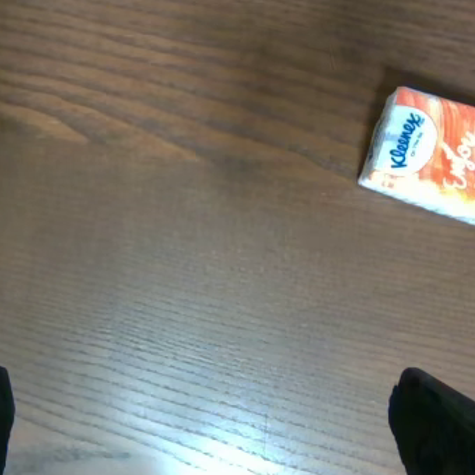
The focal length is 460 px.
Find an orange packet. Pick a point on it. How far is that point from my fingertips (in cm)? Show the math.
Where the fingertips would meet: at (194, 393), depth ≈ 9.5 cm
Orange packet: at (451, 152), depth ≈ 22.9 cm
Forward = object depth − fingertip depth = 22.9 − 9.5 = 13.4 cm
Right of the fingertips ≈ 13.0 cm
Down from the fingertips ≈ -7.4 cm
Total distance = √(forward² + right² + down²) = √(13.4² + 13.0² + (-7.4)²) = 20.1 cm
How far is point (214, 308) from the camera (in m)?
0.272
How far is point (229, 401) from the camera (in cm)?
27.1
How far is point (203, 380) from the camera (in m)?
0.273
